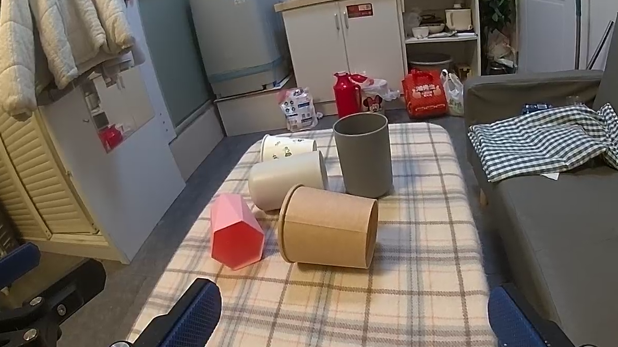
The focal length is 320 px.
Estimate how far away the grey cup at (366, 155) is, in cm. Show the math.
Actual size ≈ 6.8 cm
Endpoints: (339, 159), (390, 153)
Size in the image = √((390 − 339)² + (159 − 153)²) = 51 px
Depth = focal length × actual size ÷ size in the image = 320 × 6.8 ÷ 51 = 42.7 cm
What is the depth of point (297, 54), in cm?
188.2
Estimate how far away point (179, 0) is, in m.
1.540
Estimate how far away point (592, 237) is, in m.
0.552
